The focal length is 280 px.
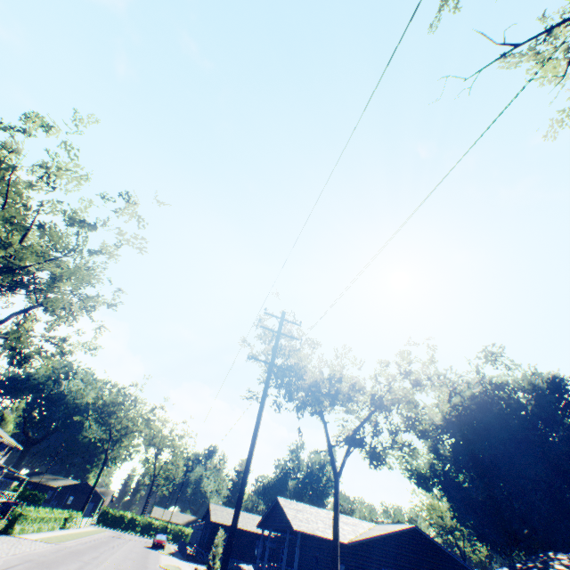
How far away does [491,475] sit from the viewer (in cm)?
3186

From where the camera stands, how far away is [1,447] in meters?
47.2

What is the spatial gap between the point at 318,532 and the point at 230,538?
695 inches

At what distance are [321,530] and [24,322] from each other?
28.4 metres

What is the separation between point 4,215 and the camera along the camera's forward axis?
18219mm

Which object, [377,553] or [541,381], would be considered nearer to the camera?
[377,553]

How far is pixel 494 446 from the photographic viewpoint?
1268 inches

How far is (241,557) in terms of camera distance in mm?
40938

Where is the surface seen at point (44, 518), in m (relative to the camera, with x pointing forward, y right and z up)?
(27.88, -23.56, -22.87)

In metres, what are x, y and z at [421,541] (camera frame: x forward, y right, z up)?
(23.95, 11.49, -21.60)

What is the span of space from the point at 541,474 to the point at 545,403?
339 inches

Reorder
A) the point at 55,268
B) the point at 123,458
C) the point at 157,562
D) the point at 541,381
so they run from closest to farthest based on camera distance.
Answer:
the point at 55,268
the point at 157,562
the point at 541,381
the point at 123,458

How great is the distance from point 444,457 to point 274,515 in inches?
882

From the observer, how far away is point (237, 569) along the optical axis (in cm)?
3209

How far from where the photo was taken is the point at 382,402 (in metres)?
20.7

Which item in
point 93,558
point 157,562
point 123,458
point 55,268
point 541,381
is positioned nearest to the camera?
point 55,268

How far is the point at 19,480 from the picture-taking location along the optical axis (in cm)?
6900

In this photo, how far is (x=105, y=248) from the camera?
19.3 m

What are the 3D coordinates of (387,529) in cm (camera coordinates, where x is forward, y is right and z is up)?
(2408, 869, -2065)

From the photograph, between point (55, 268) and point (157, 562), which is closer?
point (55, 268)

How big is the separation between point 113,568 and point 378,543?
20070 mm

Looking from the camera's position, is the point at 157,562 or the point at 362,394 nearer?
the point at 362,394

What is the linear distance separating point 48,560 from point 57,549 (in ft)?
19.2
